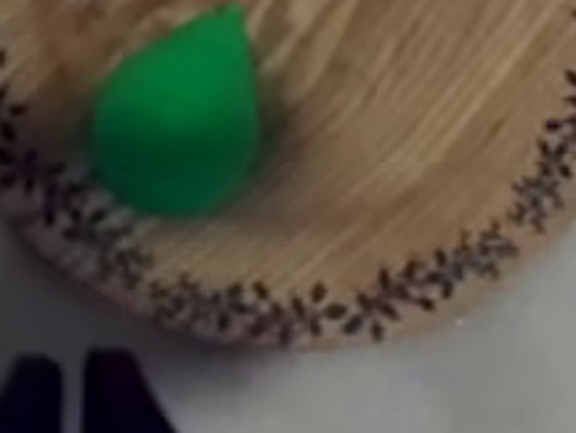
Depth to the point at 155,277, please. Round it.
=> Close to 16 inches.
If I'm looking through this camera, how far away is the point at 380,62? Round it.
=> Around 16 inches.
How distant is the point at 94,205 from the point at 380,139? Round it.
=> Close to 5 inches.
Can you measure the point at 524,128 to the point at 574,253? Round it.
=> Roughly 2 inches in a straight line.
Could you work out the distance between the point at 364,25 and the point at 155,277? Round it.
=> The distance is about 5 inches.
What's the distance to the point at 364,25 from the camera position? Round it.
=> Approximately 17 inches.
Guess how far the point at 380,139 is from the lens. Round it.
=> I'd say 16 inches.
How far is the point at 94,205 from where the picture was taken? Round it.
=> The point at 94,205 sits about 16 inches away.
